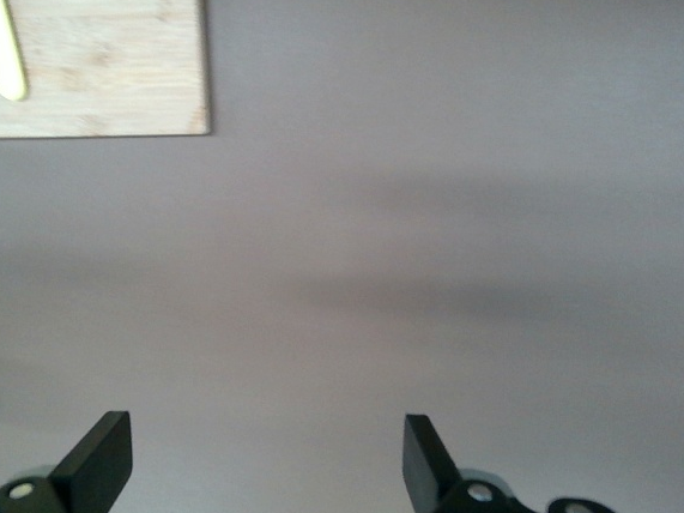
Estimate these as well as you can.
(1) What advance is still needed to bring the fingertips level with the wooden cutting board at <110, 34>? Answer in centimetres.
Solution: 23.8 centimetres
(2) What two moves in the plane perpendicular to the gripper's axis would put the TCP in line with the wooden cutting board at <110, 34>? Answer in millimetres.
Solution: 144 millimetres left; 213 millimetres up
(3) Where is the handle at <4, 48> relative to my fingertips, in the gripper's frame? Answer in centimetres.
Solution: 23.2 centimetres left; 20.2 centimetres up; 23.9 centimetres forward
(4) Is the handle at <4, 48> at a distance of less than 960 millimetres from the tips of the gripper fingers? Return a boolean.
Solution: true
